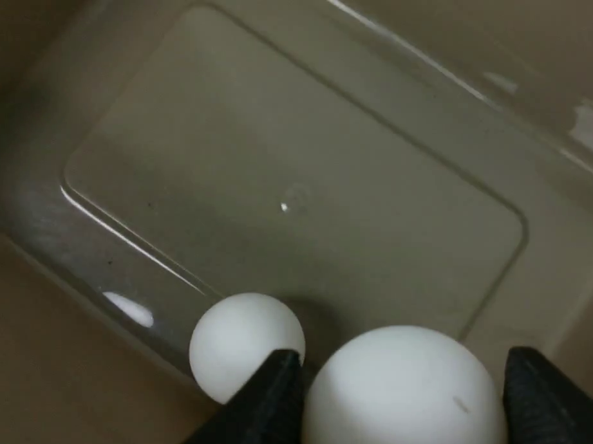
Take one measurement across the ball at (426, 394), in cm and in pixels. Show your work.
Real size ≈ 3.6 cm
Edges: (308, 394), (499, 394)
Size in the image = 499 - 308 = 191 px
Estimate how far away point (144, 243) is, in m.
0.235
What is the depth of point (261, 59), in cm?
24.7
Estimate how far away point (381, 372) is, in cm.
10.2
